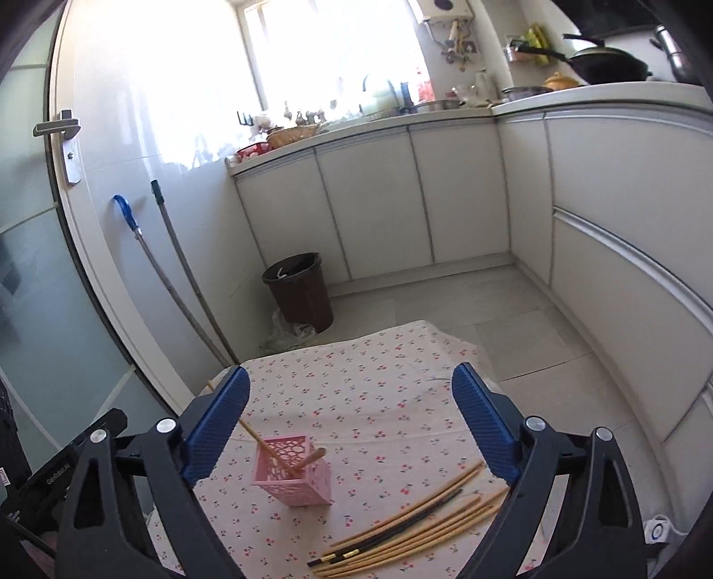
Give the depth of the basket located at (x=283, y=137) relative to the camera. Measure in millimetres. 1106 millimetres
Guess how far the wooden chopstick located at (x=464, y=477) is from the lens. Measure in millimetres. 293 millimetres
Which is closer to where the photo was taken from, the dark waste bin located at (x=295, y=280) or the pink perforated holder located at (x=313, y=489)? the pink perforated holder
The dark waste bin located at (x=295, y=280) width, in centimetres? 21.6 centimetres
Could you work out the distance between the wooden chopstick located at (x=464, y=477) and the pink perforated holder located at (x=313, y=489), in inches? 8.0 inches
